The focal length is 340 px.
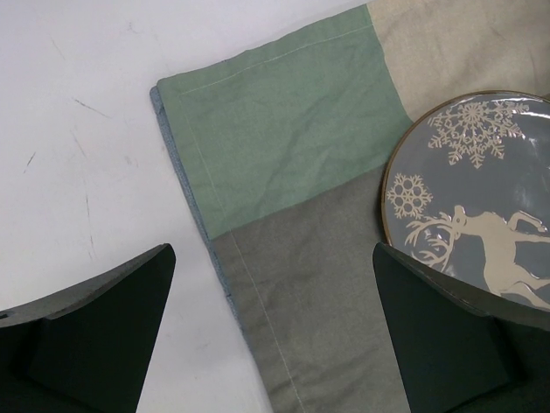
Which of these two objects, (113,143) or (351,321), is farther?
(113,143)

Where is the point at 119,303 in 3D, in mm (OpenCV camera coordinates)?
(-45, 28, 98)

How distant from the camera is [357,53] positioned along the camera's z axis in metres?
0.324

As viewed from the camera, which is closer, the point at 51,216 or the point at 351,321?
the point at 351,321

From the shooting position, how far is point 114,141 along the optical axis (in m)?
0.328

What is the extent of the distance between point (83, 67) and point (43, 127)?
7.1cm

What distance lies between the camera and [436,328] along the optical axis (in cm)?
9.1

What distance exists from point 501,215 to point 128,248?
33.1cm

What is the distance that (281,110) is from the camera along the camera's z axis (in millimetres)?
317

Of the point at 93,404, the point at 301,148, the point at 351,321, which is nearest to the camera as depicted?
the point at 93,404

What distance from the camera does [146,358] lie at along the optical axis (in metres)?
0.119

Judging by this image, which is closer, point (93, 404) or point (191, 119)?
point (93, 404)

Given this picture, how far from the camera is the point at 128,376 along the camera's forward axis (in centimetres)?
10.4

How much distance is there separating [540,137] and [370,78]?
16.1 centimetres

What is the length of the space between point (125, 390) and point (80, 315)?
38 millimetres

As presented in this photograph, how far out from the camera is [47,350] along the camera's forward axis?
68 mm

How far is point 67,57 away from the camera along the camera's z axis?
13.65 inches

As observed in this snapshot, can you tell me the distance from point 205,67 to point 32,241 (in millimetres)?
230

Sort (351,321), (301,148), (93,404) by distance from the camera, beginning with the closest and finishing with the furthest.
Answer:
(93,404), (351,321), (301,148)

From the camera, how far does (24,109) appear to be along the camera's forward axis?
340 mm

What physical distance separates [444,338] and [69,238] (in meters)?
0.327

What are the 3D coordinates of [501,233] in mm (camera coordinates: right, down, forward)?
(195, 23, 293)

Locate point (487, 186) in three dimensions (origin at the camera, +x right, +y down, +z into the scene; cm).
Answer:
(18.7, -1.7, 30.0)
